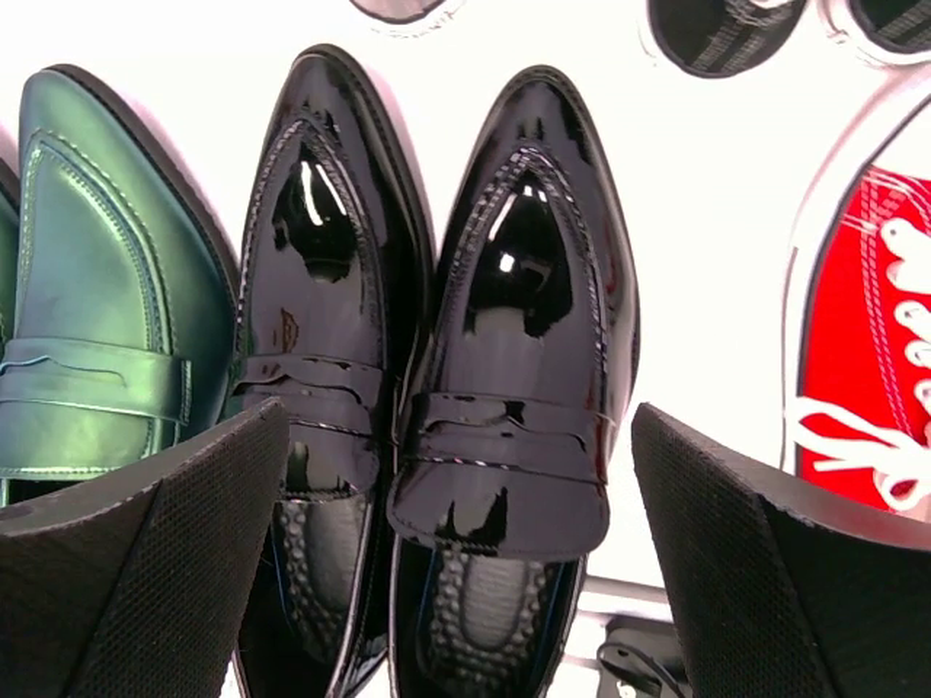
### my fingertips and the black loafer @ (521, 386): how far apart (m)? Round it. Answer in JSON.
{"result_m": 0.08}

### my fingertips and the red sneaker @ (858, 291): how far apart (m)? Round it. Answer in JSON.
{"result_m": 0.18}

